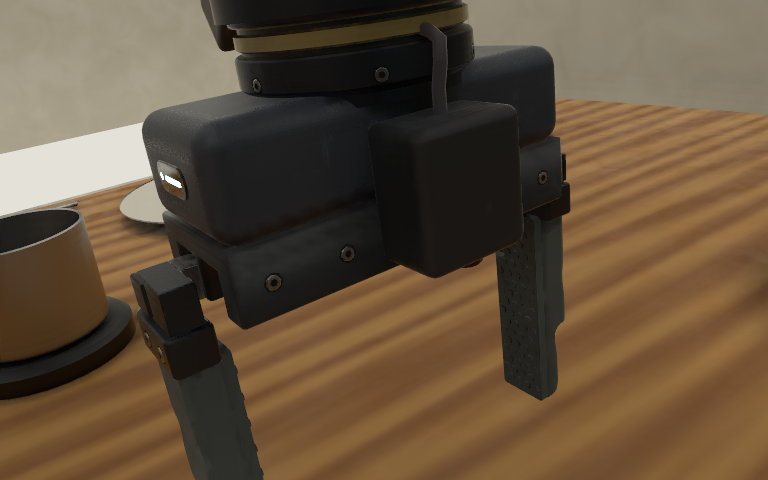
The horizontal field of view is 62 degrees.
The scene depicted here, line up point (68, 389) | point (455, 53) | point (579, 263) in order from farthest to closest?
point (579, 263) → point (68, 389) → point (455, 53)

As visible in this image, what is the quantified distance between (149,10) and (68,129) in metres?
1.34

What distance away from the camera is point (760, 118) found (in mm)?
792

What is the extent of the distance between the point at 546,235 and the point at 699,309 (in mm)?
234

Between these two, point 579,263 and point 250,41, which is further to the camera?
point 579,263

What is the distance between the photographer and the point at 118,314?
46.8 cm

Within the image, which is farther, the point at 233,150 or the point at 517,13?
the point at 517,13

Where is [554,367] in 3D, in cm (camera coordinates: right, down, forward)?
(6.5, 4.8, 24.4)

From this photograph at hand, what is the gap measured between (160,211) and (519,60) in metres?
0.60

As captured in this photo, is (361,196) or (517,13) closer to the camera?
(361,196)

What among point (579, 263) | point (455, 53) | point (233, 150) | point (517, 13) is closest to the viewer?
point (233, 150)

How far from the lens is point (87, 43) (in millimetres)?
5796

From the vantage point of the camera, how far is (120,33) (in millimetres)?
5935

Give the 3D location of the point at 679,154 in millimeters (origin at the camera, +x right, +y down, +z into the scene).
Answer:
(322, -93, 700)

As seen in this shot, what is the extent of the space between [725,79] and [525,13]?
55.80 inches

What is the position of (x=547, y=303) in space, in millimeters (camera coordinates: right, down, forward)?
(59, 23, 232)

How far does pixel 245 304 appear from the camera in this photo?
0.15m

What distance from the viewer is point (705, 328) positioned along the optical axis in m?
0.38

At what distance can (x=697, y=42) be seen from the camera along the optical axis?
341.9 centimetres

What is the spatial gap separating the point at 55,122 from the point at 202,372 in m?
6.44

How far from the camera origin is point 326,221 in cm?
15.4

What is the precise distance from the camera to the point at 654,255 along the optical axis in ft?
1.58

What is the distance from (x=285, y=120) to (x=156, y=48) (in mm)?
6631
